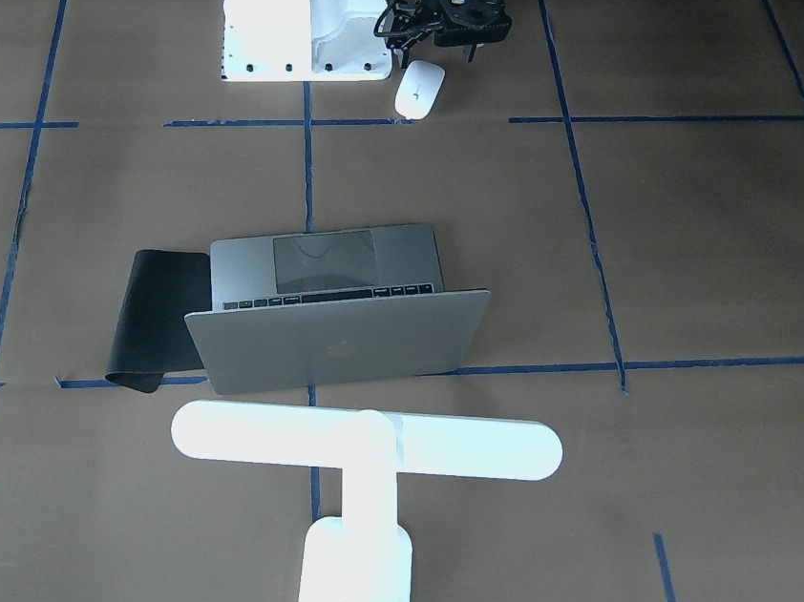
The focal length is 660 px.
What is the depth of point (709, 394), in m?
0.848
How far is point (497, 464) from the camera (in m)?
0.462
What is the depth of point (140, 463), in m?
0.783
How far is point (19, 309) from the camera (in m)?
0.851
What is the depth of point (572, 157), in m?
0.994
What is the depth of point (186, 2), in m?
1.083
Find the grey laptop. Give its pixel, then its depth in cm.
(285, 313), 65.0 cm
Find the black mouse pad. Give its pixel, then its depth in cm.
(153, 339), 83.8 cm
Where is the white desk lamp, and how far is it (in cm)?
(355, 574), 42.3 cm
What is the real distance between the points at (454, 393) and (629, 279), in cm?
30.6
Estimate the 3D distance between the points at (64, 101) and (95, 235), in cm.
24.0
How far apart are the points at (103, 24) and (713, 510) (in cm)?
112.2
